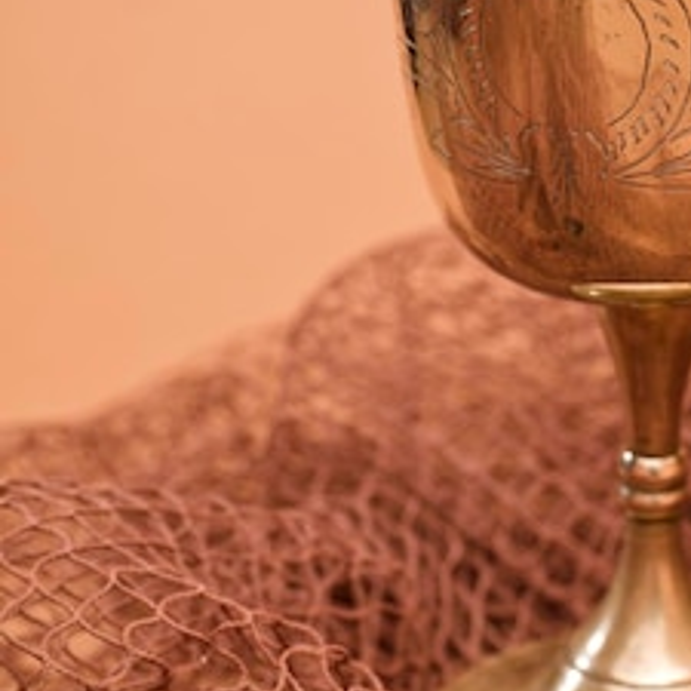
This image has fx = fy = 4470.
Question: From this vantage point, how far off is the chalice stem near <652, 514>? I need it in cm.
Answer: 56

Question: Whats the length of the chalice stem near <652, 514>
I need it in cm.
Answer: 5

